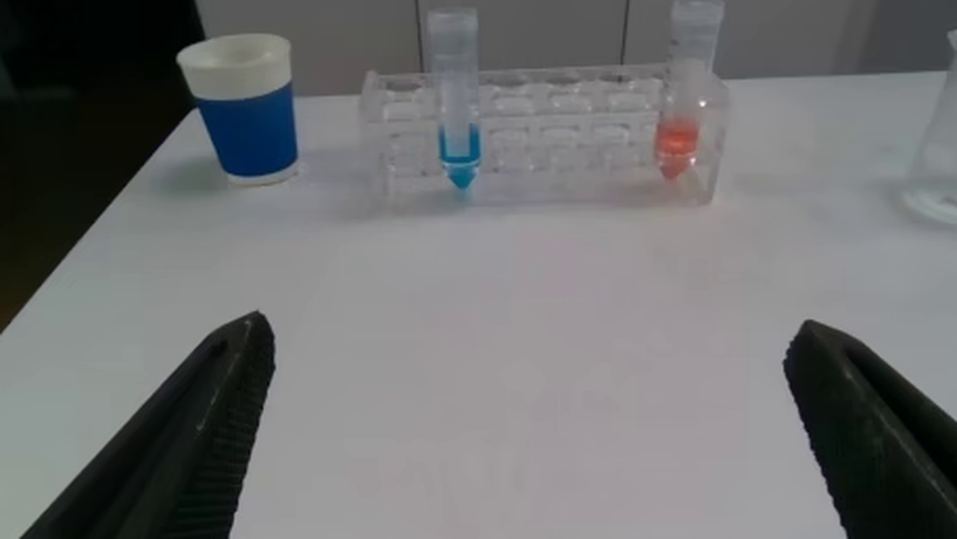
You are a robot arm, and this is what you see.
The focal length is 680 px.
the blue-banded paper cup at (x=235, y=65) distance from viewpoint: 44.3 centimeters
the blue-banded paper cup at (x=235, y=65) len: 10.5 centimeters
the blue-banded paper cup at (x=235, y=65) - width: 6.1 centimeters
